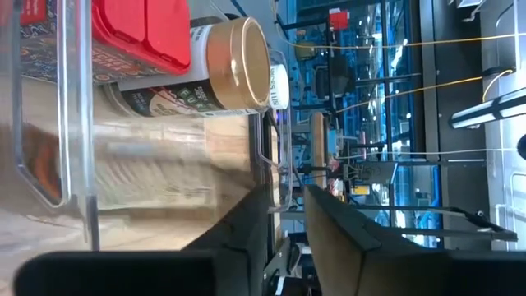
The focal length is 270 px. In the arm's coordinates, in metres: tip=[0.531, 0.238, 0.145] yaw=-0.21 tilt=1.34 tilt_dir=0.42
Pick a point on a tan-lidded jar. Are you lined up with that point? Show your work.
Tan-lidded jar: pixel (238, 67)
Where the gripper would land if it went straight down: (44, 203)
Error right in the image ≈ 0.021 m
Error up in the image ≈ 0.079 m
Image right, in the arm's axes = (cos(yaw), sin(yaw)) = (cos(-0.21), sin(-0.21)) = (0.978, -0.208)
Image up, in the arm's axes = (-sin(yaw), cos(yaw)) = (0.208, 0.978)
Move = error right × image right + error up × image up = 0.021 × (0.978, -0.208) + 0.079 × (0.208, 0.978) = (0.037, 0.073) m
Goal = tip + move = (0.531, 0.238) + (0.037, 0.073) = (0.568, 0.311) m
Length of the move = √(0.037² + 0.073²) = 0.082 m
Lined up (within 0.02 m)? 0.082 ≥ 0.02, so no
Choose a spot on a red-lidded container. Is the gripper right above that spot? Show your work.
Red-lidded container: pixel (145, 30)
Where the gripper would land if it went straight down: (44, 203)
Error right in the image ≈ -0.030 m (measured parallel to the ground, though from here the point appears right of the landing spot)
Error up in the image ≈ 0.070 m
Image right, in the arm's axes = (cos(yaw), sin(yaw)) = (cos(-0.21), sin(-0.21)) = (0.978, -0.208)
Image up, in the arm's axes = (-sin(yaw), cos(yaw)) = (0.208, 0.978)
Move = error right × image right + error up × image up = -0.030 × (0.978, -0.208) + 0.070 × (0.208, 0.978) = (-0.015, 0.075) m
Goal = tip + move = (0.531, 0.238) + (-0.015, 0.075) = (0.516, 0.313) m
Length of the move = √((-0.015)² + 0.075²) = 0.076 m
Lined up (within 0.02 m)? 0.076 ≥ 0.02, so no
